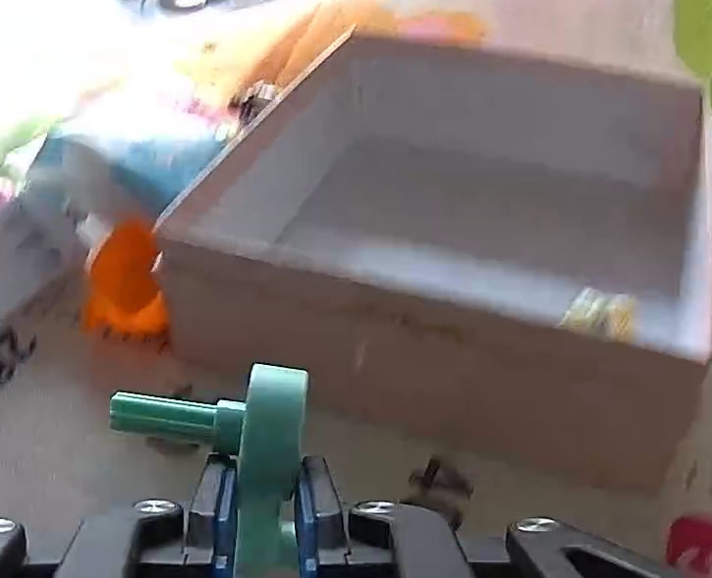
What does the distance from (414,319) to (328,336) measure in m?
0.041

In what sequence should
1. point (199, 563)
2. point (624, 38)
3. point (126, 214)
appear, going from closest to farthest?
point (199, 563) < point (126, 214) < point (624, 38)

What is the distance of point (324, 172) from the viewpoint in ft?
1.319

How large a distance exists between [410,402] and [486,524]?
0.054 m

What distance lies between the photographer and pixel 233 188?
32.1cm

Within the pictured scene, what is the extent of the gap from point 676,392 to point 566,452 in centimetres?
5.3

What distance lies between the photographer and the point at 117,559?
76mm

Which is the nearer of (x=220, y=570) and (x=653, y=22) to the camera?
(x=220, y=570)

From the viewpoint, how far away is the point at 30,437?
292mm

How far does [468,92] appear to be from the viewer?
0.387 metres

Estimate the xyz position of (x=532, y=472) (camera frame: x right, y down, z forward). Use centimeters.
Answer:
(6.6, 6.7, 26.0)

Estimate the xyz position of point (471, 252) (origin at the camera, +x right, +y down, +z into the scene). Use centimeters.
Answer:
(5.6, -1.8, 35.1)

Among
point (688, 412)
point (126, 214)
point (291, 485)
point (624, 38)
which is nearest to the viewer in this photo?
point (291, 485)

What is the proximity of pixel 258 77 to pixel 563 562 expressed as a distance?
491mm

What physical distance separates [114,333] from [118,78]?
280mm

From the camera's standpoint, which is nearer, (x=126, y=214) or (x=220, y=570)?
(x=220, y=570)

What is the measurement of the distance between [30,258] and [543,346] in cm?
25.3

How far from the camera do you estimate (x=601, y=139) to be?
37.5 cm

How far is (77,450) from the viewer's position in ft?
0.945

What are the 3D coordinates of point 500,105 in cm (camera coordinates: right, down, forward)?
(8.0, -9.9, 38.4)

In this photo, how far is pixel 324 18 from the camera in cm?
55.7

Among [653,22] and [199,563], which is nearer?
[199,563]

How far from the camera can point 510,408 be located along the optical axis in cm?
24.7
